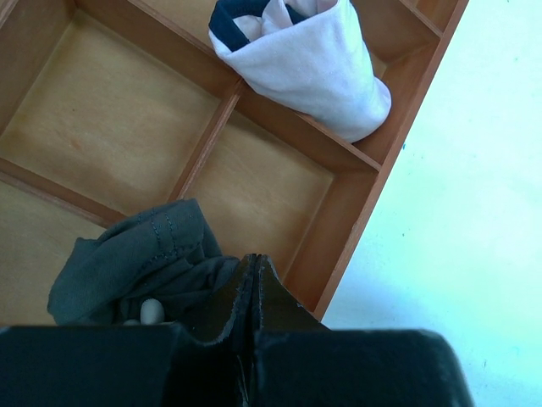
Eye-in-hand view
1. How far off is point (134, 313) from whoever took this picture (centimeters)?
Roughly 12.4 centimeters from the viewpoint.
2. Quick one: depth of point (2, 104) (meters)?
Estimated at 0.151 meters.
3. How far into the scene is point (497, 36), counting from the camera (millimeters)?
Close to 267 millimeters.
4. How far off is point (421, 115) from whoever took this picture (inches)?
Roughly 9.5 inches.
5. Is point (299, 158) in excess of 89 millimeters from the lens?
yep
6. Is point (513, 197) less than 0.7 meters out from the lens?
yep
